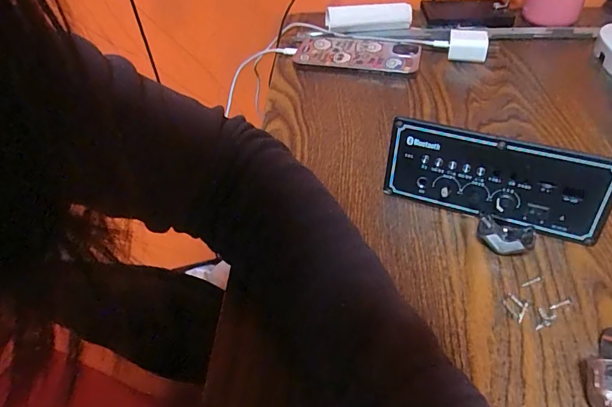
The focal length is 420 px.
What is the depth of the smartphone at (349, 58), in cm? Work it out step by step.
Opposite edges: (296, 48), (420, 61)
Physical size across the view ~ 14.7 cm
Apparent size = sqrt((420 - 296)**2 + (61 - 48)**2) = 125 px
Depth = focal length * physical size / apparent size = 420 * 14.7 / 125 = 49.4 cm
